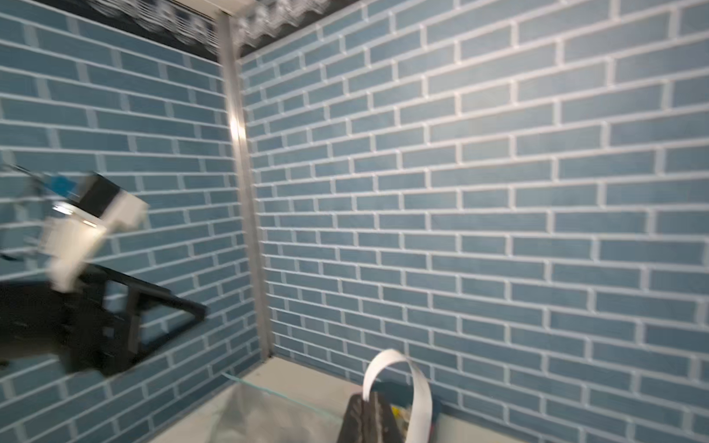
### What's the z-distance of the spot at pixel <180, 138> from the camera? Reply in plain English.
30.8 in, roughly.

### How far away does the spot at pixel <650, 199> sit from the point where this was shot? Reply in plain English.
16.7 in from the camera.

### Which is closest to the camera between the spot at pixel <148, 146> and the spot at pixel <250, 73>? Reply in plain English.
The spot at pixel <148, 146> is nearer the lens.

